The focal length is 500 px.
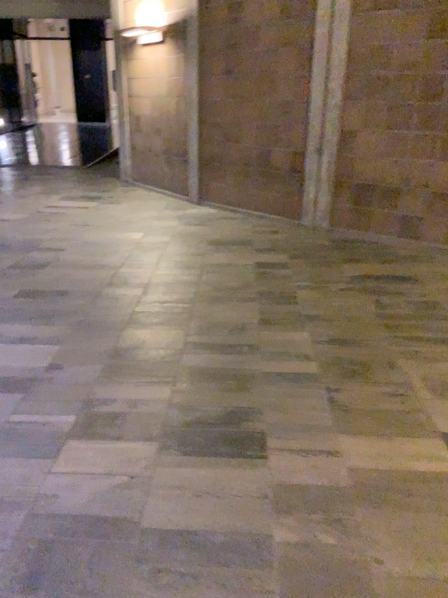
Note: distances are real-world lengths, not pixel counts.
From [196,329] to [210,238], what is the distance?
195 cm

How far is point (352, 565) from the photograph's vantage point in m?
1.54

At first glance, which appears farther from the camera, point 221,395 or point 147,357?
point 147,357

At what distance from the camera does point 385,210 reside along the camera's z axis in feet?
16.2

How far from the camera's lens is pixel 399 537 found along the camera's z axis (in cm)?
165

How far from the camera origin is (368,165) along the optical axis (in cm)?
491

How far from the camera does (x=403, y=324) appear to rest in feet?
10.5

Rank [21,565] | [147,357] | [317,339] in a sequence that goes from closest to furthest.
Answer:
[21,565] < [147,357] < [317,339]

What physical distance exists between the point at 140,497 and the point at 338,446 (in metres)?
0.83

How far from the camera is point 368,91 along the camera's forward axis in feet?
15.5

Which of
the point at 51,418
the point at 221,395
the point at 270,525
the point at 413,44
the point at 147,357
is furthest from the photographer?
the point at 413,44

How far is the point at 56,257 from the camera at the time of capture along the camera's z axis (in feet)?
14.4

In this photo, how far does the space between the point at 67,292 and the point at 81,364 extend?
1.13 meters

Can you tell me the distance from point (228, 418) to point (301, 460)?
1.34 feet

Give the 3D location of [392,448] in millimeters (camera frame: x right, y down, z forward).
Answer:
(702, 648, 2062)

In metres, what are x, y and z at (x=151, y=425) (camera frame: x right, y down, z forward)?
(-0.32, 0.59, 2.19)

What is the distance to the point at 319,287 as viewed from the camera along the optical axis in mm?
3797

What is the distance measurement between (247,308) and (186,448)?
1506 mm

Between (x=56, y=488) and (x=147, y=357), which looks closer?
(x=56, y=488)

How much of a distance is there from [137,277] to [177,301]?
559mm

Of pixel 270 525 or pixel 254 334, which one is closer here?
pixel 270 525

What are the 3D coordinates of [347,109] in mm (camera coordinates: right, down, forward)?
(1232, -1804, 4906)

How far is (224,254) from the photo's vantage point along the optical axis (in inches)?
177
